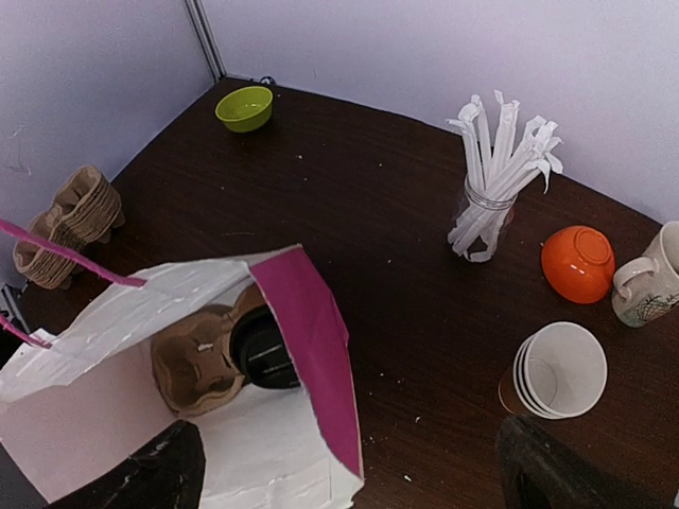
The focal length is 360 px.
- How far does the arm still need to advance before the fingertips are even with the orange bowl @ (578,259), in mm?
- 296mm.
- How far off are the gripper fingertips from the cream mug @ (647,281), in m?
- 0.417m.
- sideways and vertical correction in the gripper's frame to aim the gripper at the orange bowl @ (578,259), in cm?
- Right by 29.8cm / down by 7.8cm.
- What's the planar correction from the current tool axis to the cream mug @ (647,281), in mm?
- Right by 352mm / down by 70mm.
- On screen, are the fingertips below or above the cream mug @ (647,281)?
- Below.
